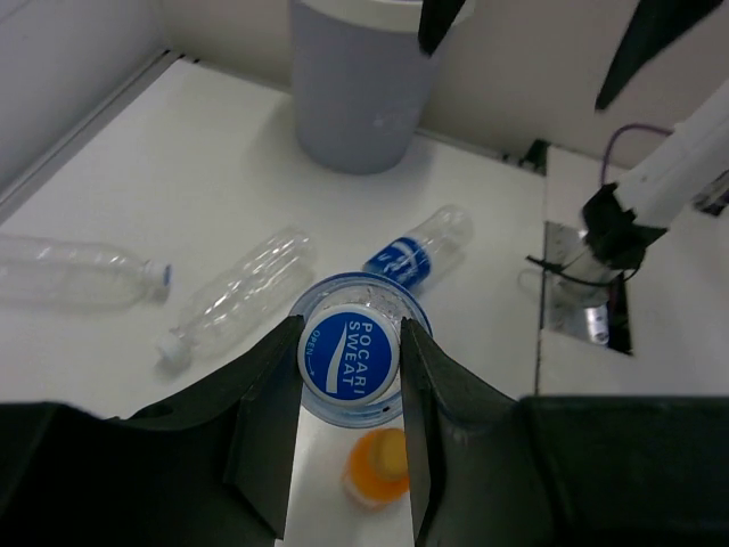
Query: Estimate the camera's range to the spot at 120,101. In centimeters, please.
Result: 71.3 centimeters
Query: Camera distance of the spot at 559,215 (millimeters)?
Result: 722 millimeters
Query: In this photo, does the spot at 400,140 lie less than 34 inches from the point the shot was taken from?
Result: yes
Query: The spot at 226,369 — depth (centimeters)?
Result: 9.9 centimeters
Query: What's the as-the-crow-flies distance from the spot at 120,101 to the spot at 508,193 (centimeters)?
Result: 65.0 centimeters
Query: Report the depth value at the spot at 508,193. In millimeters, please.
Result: 740 millimeters
